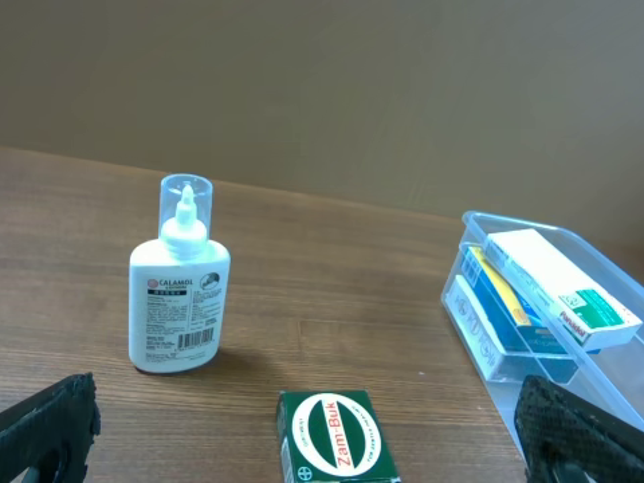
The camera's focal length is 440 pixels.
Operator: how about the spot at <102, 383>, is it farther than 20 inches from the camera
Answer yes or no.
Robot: no
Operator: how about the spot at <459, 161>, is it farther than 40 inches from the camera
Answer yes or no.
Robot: no
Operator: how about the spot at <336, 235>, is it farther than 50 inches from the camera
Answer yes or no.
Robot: no
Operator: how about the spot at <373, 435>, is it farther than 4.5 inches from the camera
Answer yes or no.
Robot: yes
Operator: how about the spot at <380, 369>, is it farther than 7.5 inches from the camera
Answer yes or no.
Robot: yes
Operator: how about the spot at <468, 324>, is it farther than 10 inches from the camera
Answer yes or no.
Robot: yes
